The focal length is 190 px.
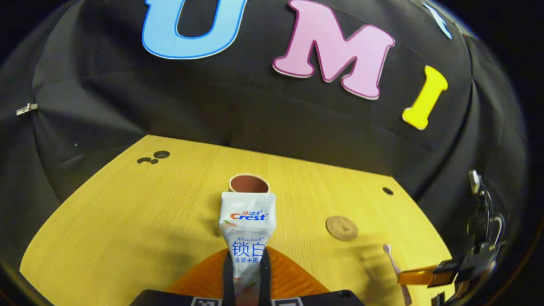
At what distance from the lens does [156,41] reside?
0.362 metres

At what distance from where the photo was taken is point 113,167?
1.252 ft

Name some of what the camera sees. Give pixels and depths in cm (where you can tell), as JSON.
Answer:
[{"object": "round wooden coaster", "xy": [341, 227], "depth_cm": 38.1}, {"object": "white toothpaste tube", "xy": [247, 228], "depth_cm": 12.4}, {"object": "beige cup", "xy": [249, 184], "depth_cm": 35.1}, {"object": "toothbrush", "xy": [396, 270]}]

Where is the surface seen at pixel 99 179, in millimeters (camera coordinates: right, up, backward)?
(-443, -66, -323)

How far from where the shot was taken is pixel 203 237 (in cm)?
28.9

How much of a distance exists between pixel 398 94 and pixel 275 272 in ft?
2.203

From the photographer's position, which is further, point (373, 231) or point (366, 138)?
point (366, 138)

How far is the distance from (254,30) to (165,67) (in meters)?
0.279

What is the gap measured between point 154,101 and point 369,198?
2.556 ft

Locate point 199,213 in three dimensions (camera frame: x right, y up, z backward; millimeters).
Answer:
(-147, -141, -341)

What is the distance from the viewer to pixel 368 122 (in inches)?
22.36

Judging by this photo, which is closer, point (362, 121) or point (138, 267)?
point (138, 267)

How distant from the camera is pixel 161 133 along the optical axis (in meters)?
0.578

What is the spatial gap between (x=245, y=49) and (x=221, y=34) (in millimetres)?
86

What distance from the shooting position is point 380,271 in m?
0.268

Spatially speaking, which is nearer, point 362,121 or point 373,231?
point 373,231

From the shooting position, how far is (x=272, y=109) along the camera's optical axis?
0.546 meters

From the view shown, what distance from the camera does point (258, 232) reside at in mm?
122
